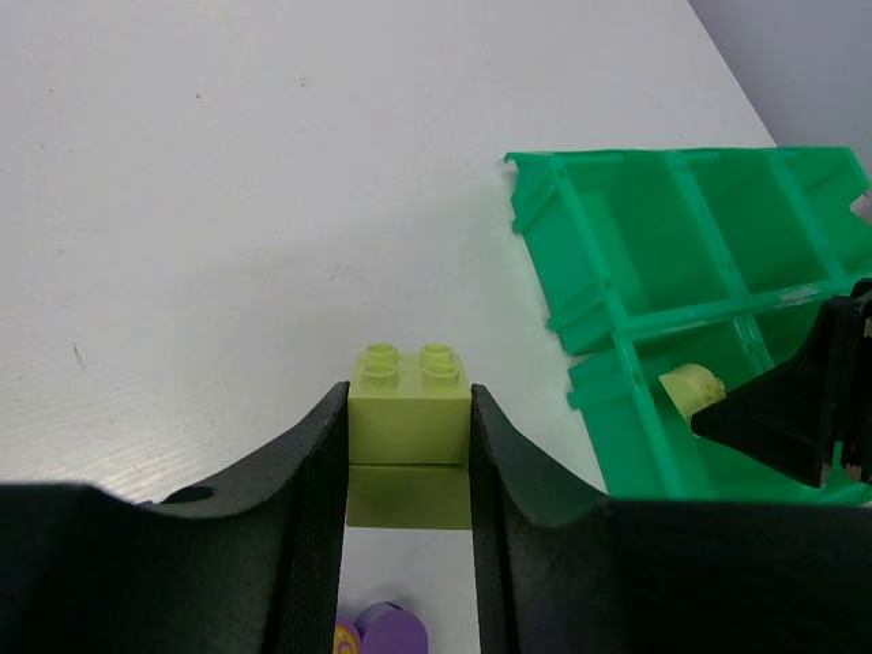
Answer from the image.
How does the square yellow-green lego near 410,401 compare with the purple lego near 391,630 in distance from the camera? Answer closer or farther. closer
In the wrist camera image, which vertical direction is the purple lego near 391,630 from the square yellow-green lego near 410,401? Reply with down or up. down
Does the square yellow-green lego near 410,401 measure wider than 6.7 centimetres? No
